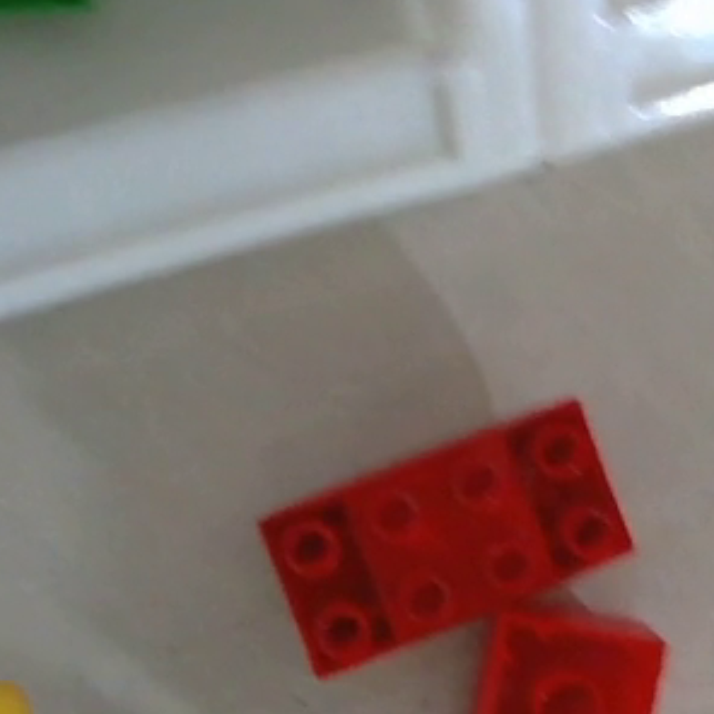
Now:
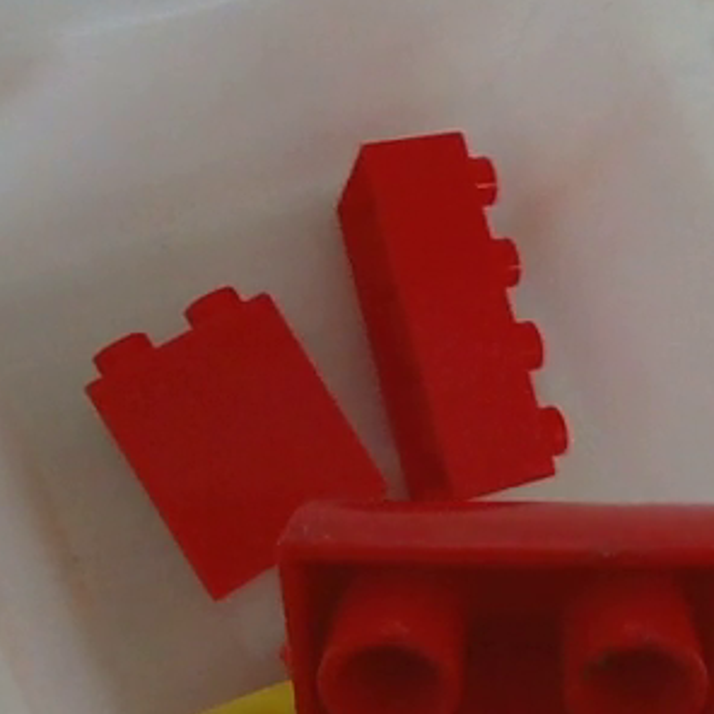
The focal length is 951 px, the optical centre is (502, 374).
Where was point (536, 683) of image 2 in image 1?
moved
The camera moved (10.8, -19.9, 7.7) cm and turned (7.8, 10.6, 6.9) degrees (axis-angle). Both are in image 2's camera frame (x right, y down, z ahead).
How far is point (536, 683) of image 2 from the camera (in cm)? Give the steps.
Same point in image 1: it moved, so can't triangulate
Depth ≈ 6.8 cm
